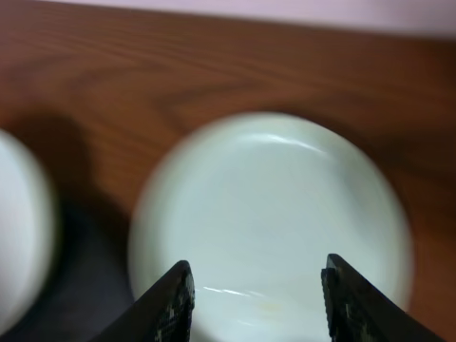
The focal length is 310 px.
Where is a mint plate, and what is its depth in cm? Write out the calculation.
Location: (272, 200)
Edges: (131, 227), (408, 227)
Apparent size = 408 - 131 = 277 px
Real size ≈ 21.4 cm
Depth = focal length * real size / apparent size = 310 * 21.4 / 277 = 23.9 cm
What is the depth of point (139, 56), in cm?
30.3
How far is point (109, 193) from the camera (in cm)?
27.2
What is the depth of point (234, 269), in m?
0.229
